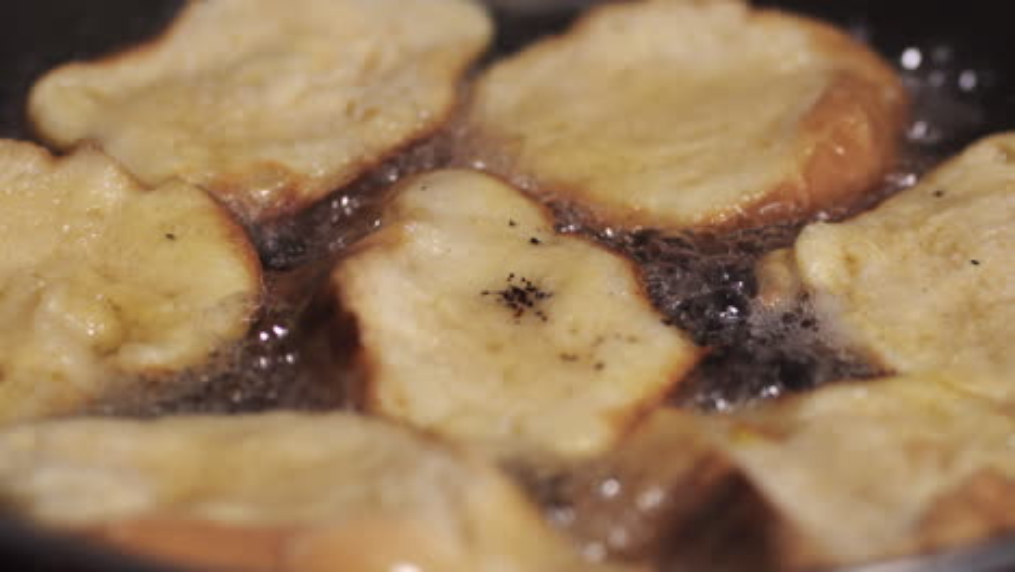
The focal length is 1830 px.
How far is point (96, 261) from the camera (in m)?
0.400
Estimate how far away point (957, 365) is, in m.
0.377
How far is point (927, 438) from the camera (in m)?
0.355
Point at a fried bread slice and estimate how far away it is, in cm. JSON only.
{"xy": [502, 323], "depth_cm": 38.4}
